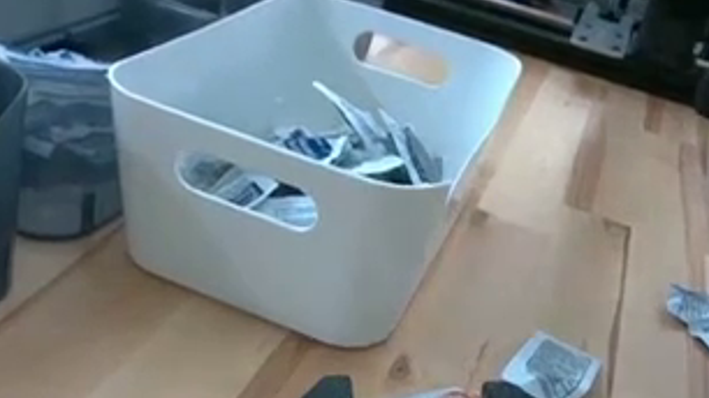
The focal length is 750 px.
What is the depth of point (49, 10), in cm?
45.8
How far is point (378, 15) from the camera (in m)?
0.42
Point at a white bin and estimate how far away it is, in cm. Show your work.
Pixel: (327, 276)
Endpoints: (113, 74), (452, 212)
Apparent size = √((452 − 113)² + (212 − 74)²) = 366 px
Physical size ≈ 14.7 cm
Depth = focal length × physical size ÷ apparent size = 750 × 14.7 ÷ 366 = 30.1 cm
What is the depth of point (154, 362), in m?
0.29
